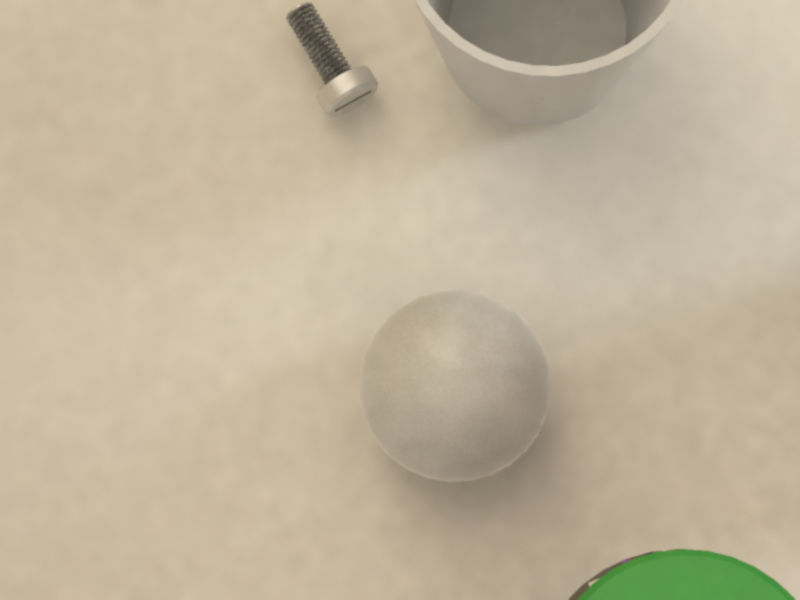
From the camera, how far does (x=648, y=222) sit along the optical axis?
1034mm

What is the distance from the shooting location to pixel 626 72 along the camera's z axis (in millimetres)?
1003

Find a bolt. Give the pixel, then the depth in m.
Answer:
[331, 64], 1.033 m

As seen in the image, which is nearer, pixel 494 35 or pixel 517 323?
pixel 517 323

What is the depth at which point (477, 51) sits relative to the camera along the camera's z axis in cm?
95.4

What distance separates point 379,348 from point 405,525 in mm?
63

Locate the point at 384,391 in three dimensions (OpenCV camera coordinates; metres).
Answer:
(-0.004, 0.027, 0.973)

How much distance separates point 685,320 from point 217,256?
0.476 ft

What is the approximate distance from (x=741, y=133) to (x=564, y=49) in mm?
61

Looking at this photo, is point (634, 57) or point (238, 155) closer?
point (634, 57)

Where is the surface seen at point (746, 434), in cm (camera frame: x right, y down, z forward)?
(10.5, 4.1, 101.7)

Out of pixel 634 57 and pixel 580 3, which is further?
pixel 580 3

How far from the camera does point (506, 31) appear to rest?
41.15 inches

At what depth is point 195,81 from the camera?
104.6cm

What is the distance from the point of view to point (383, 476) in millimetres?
1014

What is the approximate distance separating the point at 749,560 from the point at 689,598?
0.137 meters

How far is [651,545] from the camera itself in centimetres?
100.9

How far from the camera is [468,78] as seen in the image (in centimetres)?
100.0
